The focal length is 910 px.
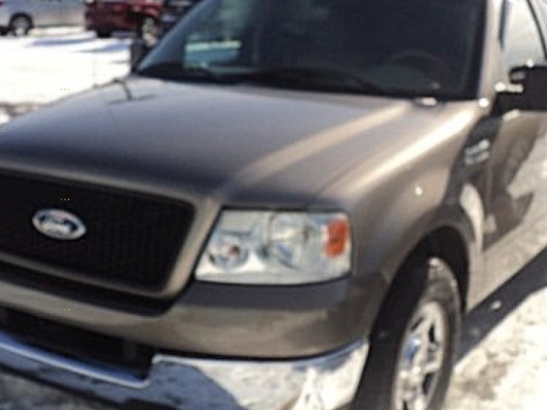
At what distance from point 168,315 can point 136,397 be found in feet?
1.02

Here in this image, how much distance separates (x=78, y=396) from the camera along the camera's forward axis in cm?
300

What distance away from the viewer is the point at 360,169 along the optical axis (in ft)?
9.75

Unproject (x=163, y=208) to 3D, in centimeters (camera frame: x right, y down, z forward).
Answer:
(-34, 1, 283)

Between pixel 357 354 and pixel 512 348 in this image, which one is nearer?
pixel 357 354

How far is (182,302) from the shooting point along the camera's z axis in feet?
9.09

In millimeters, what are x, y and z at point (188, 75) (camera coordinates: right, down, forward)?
(-385, -587, 4114)

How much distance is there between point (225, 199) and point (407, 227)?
65 cm

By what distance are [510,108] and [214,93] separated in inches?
48.6

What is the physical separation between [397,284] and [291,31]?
150 centimetres

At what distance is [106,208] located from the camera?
291cm

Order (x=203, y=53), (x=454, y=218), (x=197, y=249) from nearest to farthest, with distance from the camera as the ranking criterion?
(x=197, y=249)
(x=454, y=218)
(x=203, y=53)

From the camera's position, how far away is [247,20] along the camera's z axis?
170 inches

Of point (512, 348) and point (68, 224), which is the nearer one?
point (68, 224)

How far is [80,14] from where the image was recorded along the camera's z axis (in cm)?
2714

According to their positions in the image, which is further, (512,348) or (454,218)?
(512,348)

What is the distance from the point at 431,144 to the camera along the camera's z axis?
3.29m

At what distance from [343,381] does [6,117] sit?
8620 mm

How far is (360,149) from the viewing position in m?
3.10

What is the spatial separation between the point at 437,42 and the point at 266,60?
752 millimetres

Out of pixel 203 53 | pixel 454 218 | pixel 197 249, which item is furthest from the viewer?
pixel 203 53

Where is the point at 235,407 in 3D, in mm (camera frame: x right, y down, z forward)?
(-120, 635, 2826)

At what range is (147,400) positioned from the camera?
2.85 m
